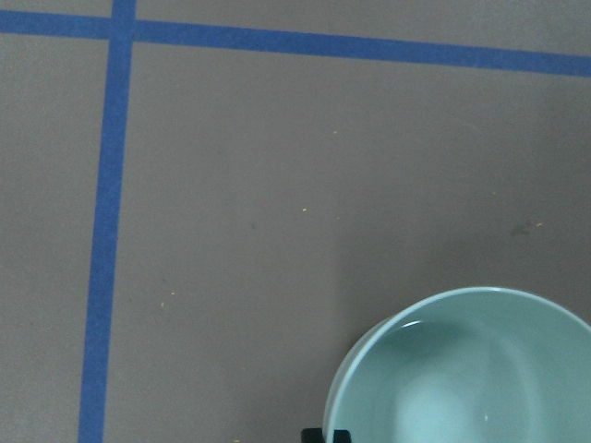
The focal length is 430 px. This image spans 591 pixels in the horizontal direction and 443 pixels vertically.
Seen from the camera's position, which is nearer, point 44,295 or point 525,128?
point 44,295

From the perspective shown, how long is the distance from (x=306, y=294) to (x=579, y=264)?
0.423 feet

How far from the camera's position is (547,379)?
0.600ft

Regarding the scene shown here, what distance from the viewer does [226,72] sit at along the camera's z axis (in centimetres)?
19.0

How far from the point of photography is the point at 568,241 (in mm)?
199

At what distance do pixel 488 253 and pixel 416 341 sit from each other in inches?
2.06

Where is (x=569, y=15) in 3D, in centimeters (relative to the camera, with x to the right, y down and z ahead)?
(13.2, -10.0, 20.5)

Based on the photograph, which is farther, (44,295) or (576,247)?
(576,247)

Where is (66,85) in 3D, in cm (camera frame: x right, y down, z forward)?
(-9.9, -5.9, 18.4)

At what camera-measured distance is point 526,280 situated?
0.198m

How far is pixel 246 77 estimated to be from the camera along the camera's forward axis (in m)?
0.191

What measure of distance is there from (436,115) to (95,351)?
0.599 feet

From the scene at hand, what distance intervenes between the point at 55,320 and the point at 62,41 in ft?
0.395

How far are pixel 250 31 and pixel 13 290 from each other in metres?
0.151

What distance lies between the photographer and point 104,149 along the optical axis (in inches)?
7.27

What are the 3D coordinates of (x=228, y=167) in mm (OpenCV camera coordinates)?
(-29, -25, 188)

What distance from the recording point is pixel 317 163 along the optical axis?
191mm

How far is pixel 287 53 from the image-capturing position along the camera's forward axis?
7.58 inches

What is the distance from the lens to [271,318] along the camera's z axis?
0.187 meters

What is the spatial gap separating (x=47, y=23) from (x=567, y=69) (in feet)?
0.784
